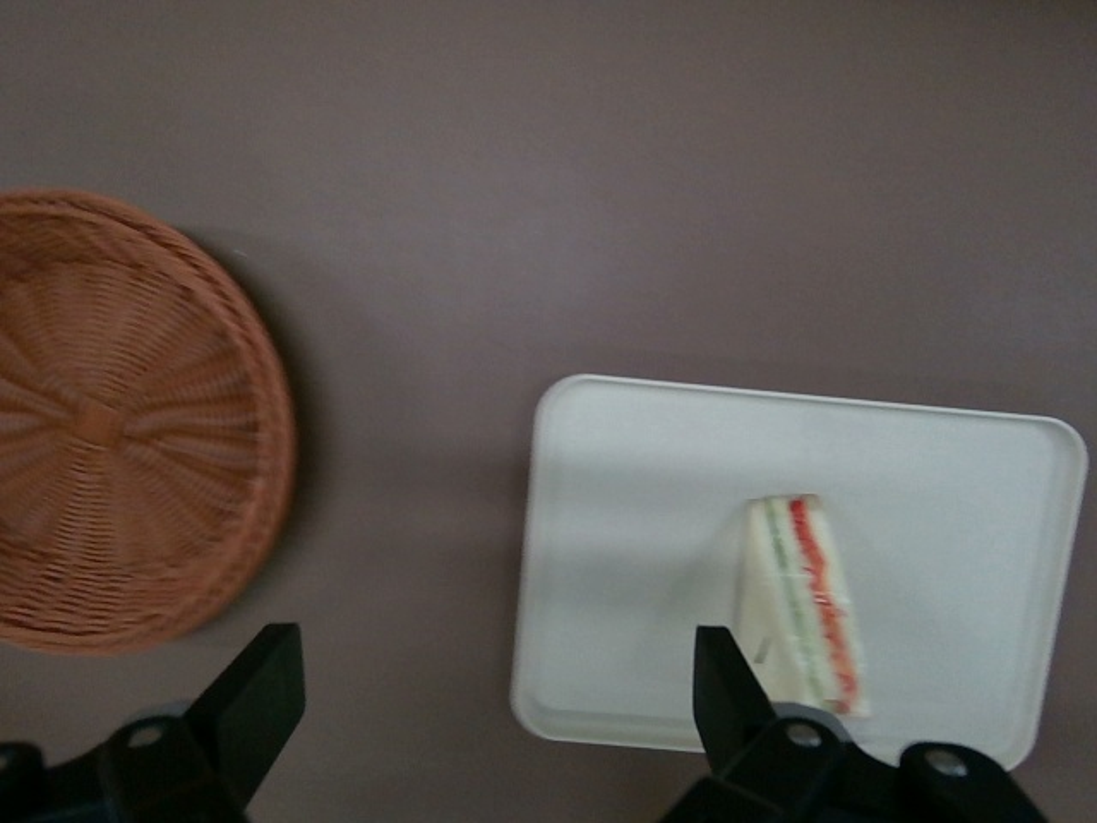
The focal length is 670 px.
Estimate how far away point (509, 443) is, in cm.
46.4
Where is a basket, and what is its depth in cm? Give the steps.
Pixel: (146, 412)
Endpoints: (147, 216), (147, 645)
Size in pixels = 645 - 216 = 429 px
Real size ≈ 26.8 cm
Depth = focal length × real size / size in pixels = 670 × 26.8 / 429 = 41.9 cm
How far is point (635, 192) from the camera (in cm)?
44.3
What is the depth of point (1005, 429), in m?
0.46
